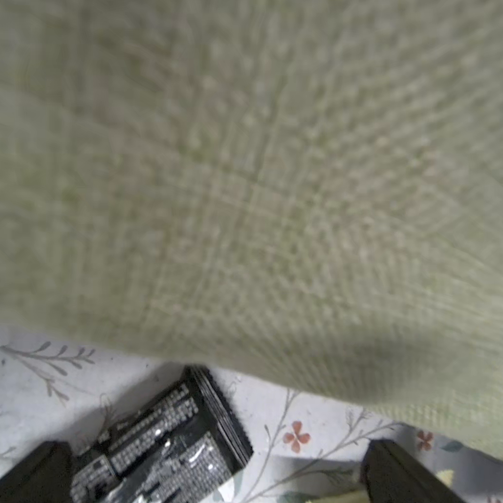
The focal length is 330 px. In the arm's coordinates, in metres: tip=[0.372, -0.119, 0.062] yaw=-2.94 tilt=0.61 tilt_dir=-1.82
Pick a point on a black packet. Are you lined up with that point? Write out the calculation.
Black packet: pixel (166, 454)
Where the gripper would land, going straight down: (197, 409)
Error right in the image ≈ -0.013 m
Error up in the image ≈ -0.015 m
Image right, in the arm's axes = (cos(yaw), sin(yaw)) = (cos(-2.94), sin(-2.94)) = (-0.980, -0.200)
Image up, in the arm's axes = (-sin(yaw), cos(yaw)) = (0.200, -0.980)
Move = error right × image right + error up × image up = -0.013 × (-0.980, -0.200) + (-0.015) × (0.200, -0.980) = (0.010, 0.017) m
Target = tip + move = (0.372, -0.119) + (0.010, 0.017) = (0.382, -0.102) m
Length of the move = √(0.010² + 0.017²) = 0.01972 m
Lined up (within 0.02 m)? 0.01972 < 0.02, so yes
